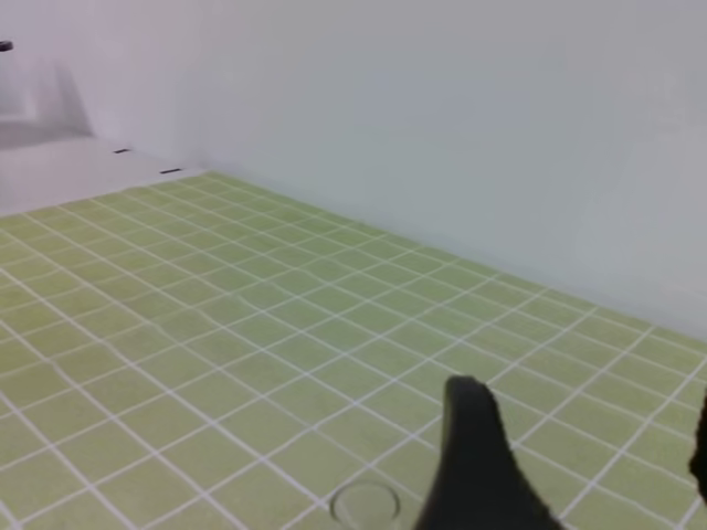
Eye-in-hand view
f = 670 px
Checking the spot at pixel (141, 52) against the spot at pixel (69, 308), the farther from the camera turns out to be the spot at pixel (141, 52).
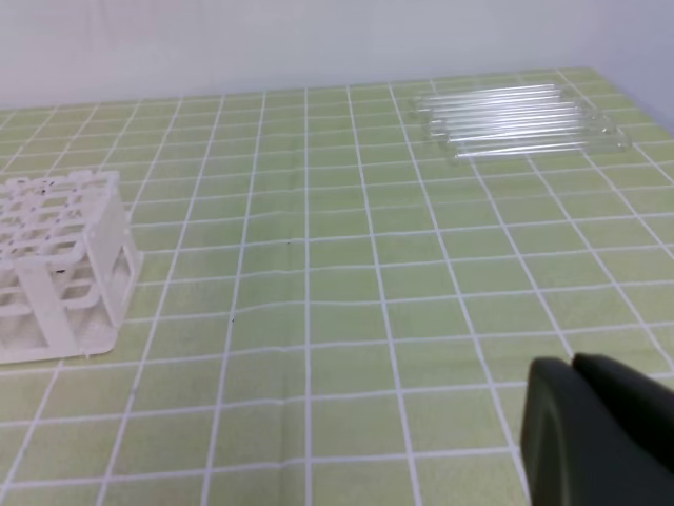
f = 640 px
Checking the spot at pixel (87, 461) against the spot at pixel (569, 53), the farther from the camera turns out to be the spot at pixel (569, 53).
